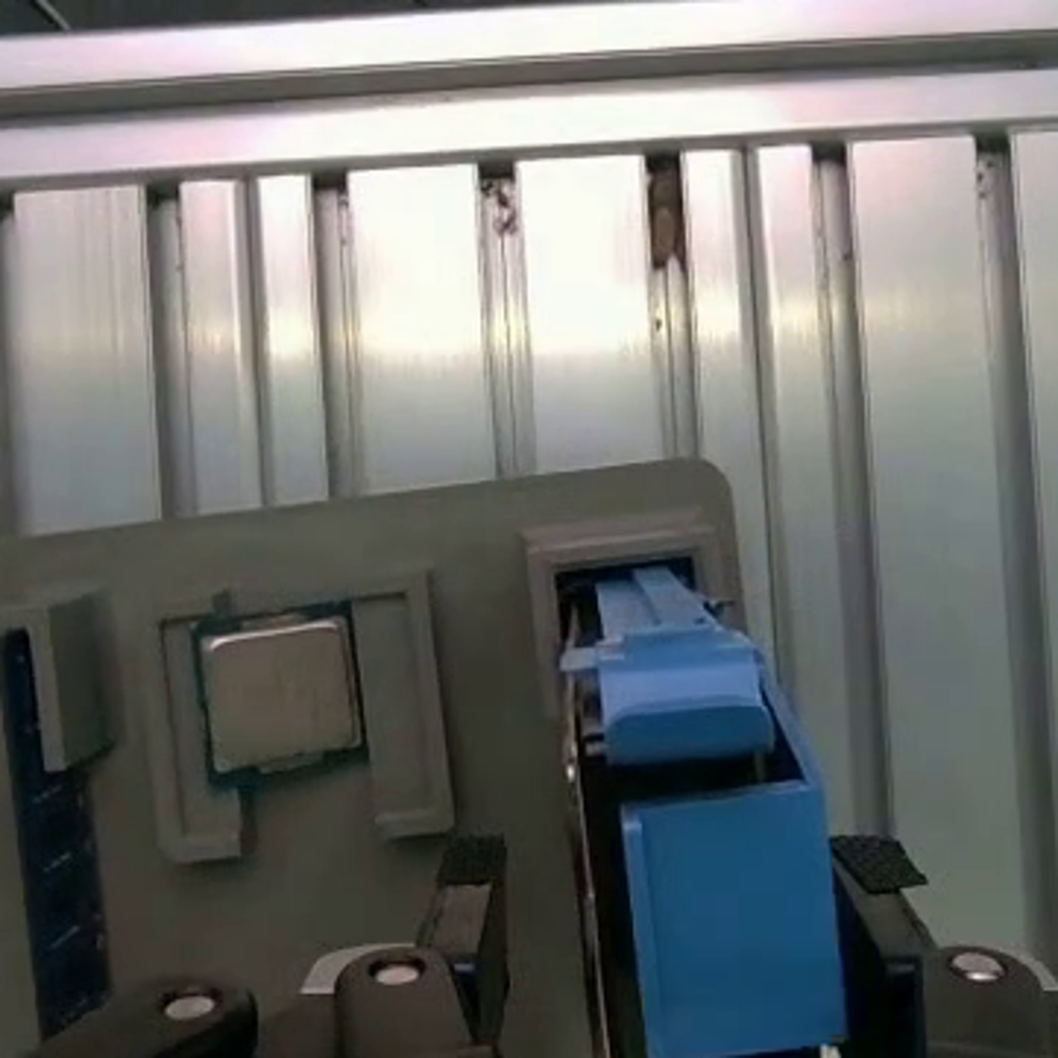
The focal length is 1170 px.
I'd like to know the width of the small square silver chip.
A: 3.2 cm B: 1.7 cm
A
For the disk and the blue memory stick, whose distance to the camera is larger?
A: the disk B: the blue memory stick
B
